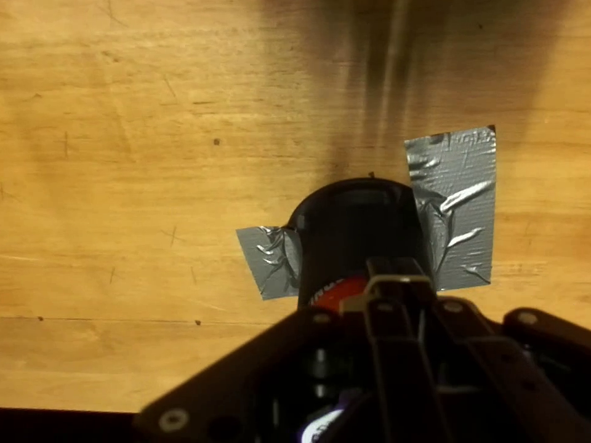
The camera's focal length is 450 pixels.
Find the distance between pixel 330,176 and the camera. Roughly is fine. Looks like 27 cm.
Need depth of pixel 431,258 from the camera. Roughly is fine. 30 cm from the camera.
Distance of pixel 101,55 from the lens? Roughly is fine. 24 cm.
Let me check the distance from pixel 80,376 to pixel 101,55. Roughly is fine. About 33 cm.
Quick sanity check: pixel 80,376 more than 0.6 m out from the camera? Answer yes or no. No.
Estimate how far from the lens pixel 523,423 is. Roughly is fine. I'd estimate 8 cm.
